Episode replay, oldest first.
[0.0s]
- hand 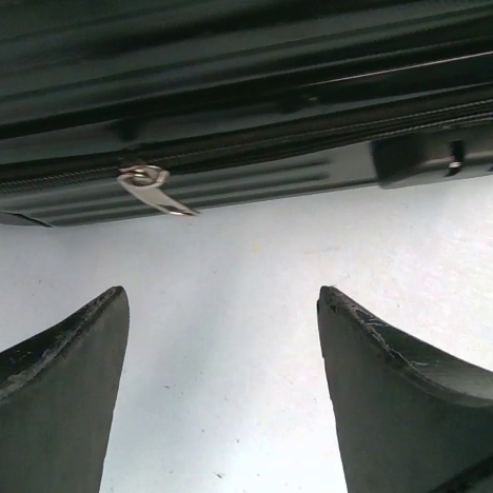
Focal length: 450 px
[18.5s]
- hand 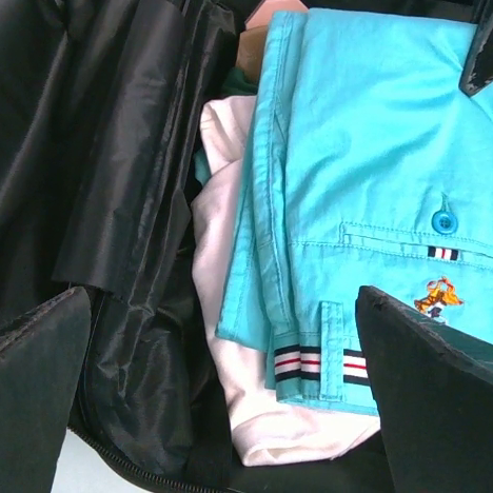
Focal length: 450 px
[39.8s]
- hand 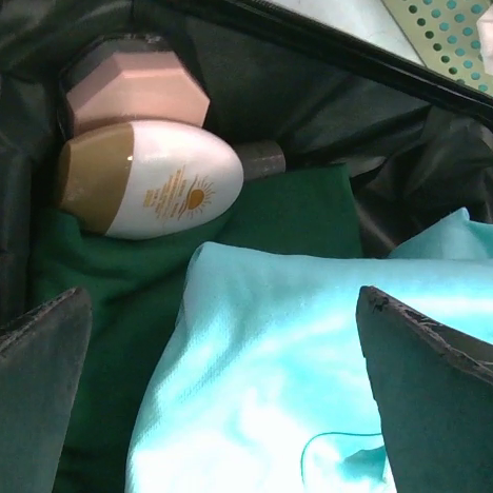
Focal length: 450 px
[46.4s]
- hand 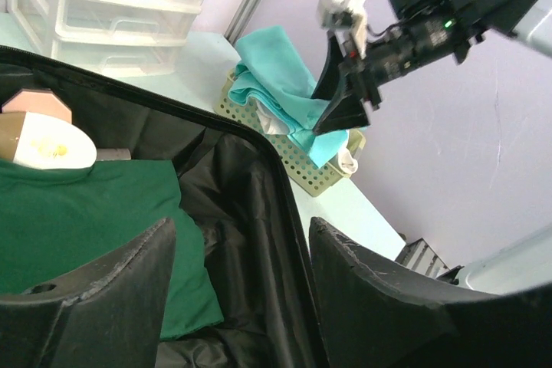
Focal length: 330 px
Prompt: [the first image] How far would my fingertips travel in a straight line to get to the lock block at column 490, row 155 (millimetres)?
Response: 100mm.

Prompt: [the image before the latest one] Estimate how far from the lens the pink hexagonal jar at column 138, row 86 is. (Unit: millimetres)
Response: 187mm.

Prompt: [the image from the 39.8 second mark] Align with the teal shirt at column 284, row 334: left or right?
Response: Right.

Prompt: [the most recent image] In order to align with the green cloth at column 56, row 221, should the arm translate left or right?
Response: Left.

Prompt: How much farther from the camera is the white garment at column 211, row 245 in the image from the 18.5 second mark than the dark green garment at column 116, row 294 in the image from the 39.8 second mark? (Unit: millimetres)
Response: 128mm.

